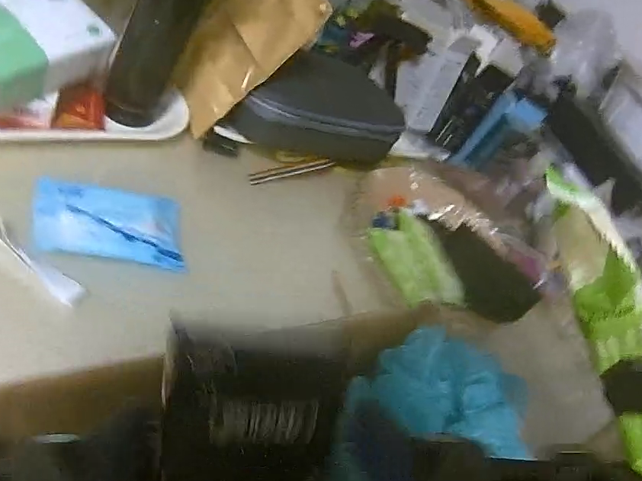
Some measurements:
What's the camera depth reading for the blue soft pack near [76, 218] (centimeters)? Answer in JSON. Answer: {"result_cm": 42.8}
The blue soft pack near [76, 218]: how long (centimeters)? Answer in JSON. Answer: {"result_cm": 12.4}
